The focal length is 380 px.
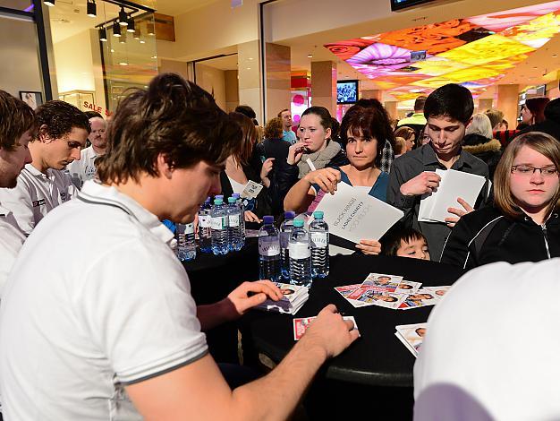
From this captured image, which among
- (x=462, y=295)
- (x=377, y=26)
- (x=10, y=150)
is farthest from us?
(x=377, y=26)

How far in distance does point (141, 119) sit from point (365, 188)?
138 centimetres

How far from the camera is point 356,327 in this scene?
126 cm

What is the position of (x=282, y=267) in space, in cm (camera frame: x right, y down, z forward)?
(1, 28, 183)

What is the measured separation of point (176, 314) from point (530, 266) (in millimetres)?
615

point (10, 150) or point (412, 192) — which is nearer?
point (10, 150)

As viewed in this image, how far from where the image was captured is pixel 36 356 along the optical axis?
30.6 inches

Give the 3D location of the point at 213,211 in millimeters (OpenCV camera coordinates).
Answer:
(-431, 9, 2430)

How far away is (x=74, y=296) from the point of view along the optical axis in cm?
73

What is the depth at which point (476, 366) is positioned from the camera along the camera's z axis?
51cm

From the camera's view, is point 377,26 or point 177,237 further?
point 377,26

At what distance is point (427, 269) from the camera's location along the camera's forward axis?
1.75m

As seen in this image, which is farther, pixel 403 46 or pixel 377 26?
pixel 403 46

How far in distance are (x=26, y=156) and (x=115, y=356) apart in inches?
60.1

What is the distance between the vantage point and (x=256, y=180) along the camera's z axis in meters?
3.67

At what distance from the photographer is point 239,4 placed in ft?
27.3

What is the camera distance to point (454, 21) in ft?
28.3

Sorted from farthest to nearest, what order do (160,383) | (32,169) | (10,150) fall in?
(32,169), (10,150), (160,383)

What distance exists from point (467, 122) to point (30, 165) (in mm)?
3142

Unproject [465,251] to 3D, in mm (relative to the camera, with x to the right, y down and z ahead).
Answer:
(920, 202, 1862)

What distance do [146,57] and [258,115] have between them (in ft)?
9.53

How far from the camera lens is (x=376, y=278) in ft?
5.45

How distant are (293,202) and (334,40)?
25.5 feet
